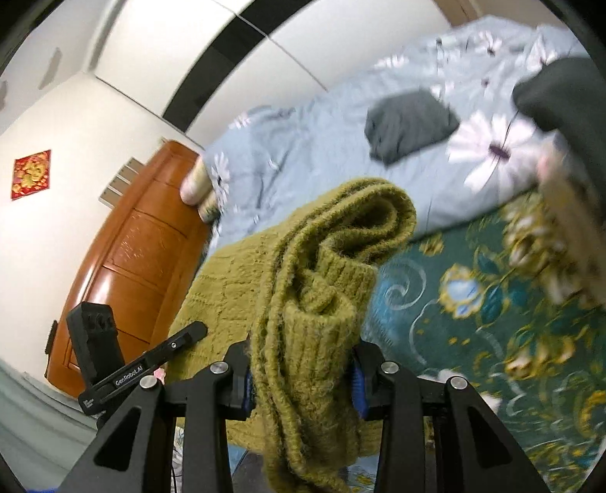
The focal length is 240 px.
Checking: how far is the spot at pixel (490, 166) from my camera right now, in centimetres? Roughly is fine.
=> 28
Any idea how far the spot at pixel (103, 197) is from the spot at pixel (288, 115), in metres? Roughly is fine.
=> 1.21
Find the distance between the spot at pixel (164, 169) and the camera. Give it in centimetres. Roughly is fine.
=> 131
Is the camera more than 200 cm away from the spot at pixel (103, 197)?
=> No.
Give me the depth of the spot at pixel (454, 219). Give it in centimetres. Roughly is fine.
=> 33
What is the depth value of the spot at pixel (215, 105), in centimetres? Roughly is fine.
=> 147
